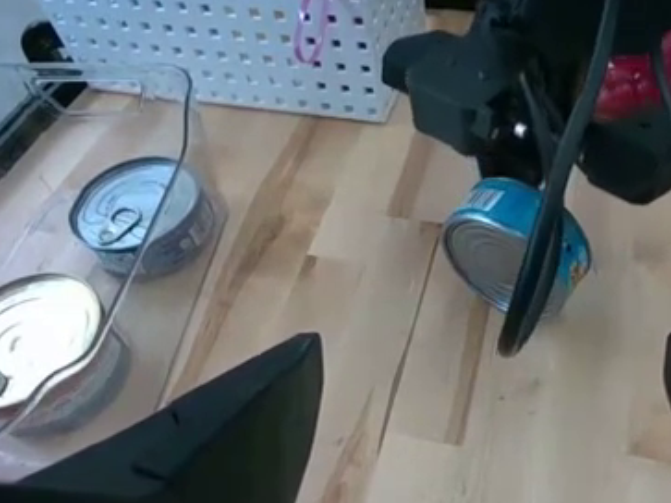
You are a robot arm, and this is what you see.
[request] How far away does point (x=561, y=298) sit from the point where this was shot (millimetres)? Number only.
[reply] 316
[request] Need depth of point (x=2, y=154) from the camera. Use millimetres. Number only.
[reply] 534
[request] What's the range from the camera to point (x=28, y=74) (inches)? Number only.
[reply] 23.3
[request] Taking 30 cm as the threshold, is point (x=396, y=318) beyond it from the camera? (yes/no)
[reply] Yes.
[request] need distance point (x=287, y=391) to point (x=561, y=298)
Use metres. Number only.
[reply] 0.261
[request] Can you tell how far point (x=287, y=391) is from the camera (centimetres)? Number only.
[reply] 9.0
